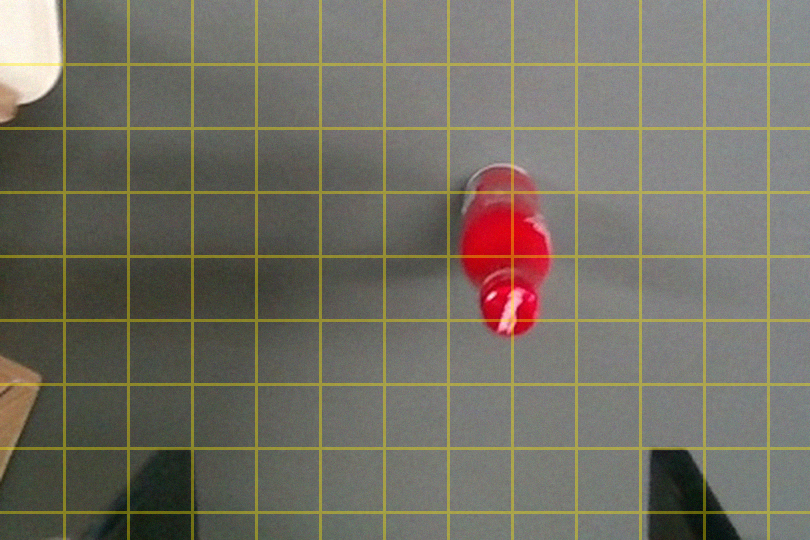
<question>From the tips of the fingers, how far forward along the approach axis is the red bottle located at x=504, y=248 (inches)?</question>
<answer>10.0 inches</answer>
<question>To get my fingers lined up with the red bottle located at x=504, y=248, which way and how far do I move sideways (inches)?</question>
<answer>right by 1.2 inches</answer>
